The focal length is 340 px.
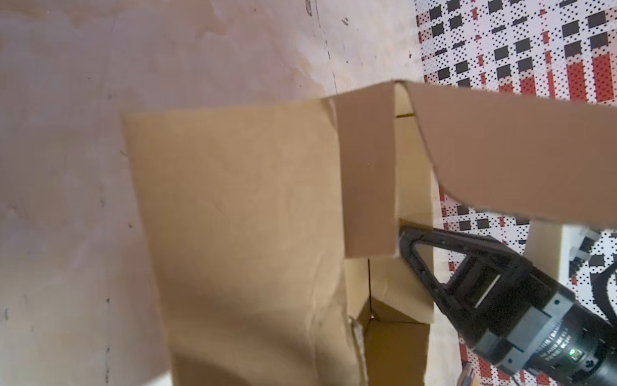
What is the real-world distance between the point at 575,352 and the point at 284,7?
13.24 inches

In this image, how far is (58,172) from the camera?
15.2cm

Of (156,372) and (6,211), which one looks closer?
(6,211)

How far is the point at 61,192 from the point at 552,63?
2.357ft

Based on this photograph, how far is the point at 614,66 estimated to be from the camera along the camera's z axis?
55.1 centimetres

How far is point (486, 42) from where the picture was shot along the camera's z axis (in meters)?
0.651

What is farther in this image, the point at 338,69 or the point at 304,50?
the point at 338,69

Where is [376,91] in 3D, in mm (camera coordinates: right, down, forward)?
(18, -24, 89)

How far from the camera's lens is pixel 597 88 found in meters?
0.564

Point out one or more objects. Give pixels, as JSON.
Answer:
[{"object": "raised lid panel", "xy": [585, 164]}]

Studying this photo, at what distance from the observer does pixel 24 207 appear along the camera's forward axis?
0.140 m

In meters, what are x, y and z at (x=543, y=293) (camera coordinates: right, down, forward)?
(0.151, 0.061, 0.210)

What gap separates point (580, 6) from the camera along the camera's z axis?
57.4 centimetres

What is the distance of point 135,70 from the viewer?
0.621 feet

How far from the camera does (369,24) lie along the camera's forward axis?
0.465m

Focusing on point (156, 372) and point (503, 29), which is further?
point (503, 29)

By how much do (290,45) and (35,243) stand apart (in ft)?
0.781
